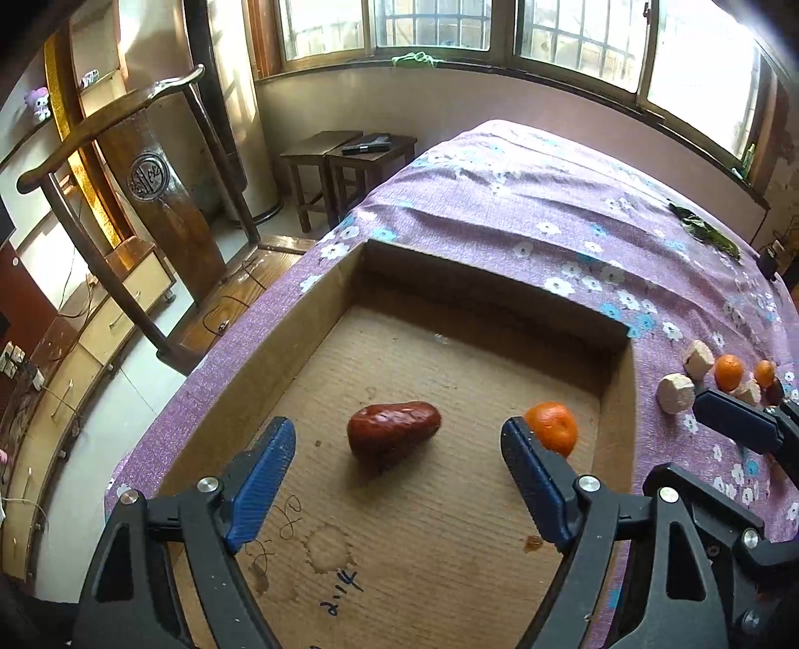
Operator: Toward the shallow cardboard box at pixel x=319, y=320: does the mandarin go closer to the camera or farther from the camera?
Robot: farther
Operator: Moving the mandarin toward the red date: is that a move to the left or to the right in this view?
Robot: left
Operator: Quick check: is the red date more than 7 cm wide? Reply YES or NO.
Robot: NO
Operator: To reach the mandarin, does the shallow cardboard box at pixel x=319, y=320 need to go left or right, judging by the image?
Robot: right
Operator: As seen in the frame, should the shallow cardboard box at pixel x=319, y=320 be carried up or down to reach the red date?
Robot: down
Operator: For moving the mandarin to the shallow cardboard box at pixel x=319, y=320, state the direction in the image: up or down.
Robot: up
